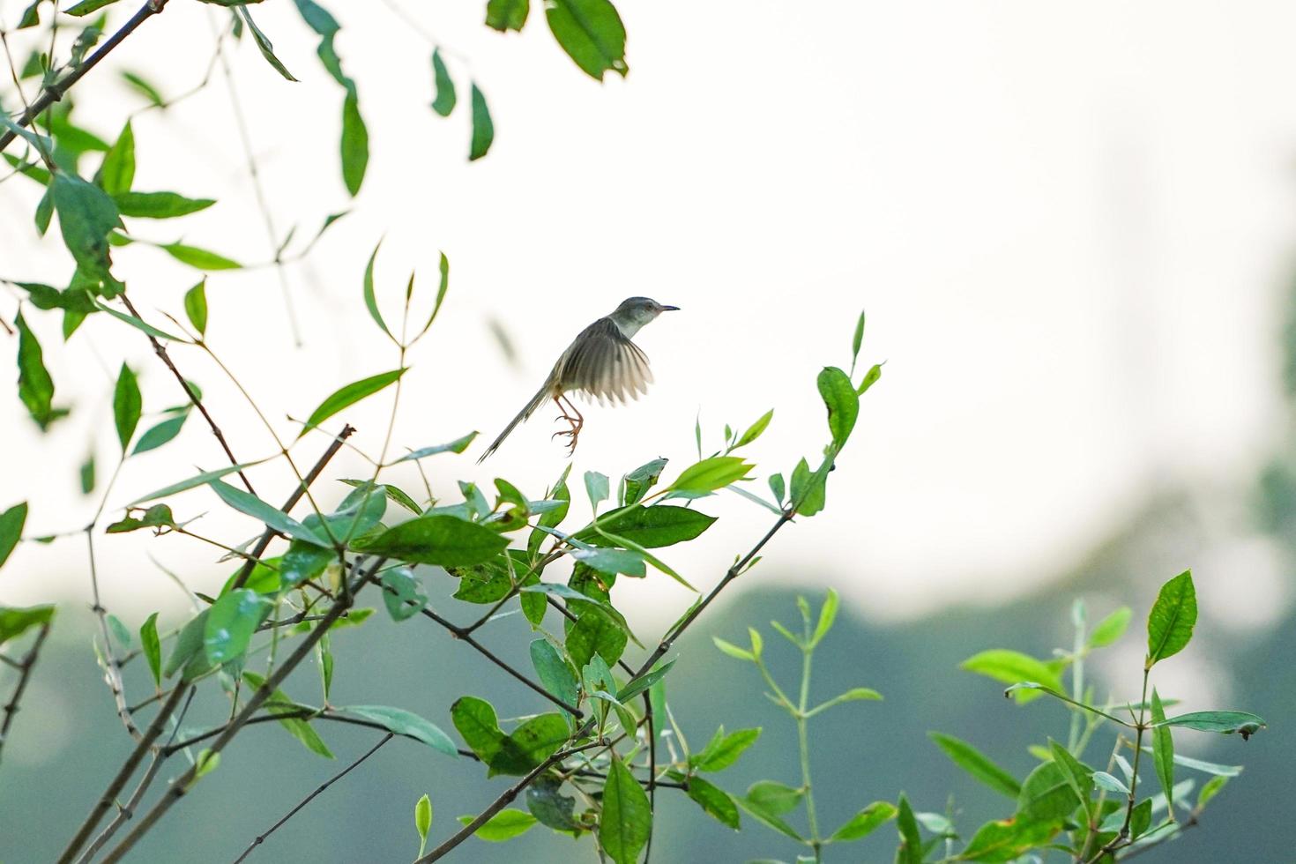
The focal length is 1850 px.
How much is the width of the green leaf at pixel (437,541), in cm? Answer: 2.5 cm
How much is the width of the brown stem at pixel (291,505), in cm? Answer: 0.5 cm
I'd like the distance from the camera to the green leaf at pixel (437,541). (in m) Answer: 0.908 m
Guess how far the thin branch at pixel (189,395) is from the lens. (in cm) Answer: 98.0 cm
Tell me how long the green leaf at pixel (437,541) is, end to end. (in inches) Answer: 3.0 in
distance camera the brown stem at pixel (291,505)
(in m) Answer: 0.980 m
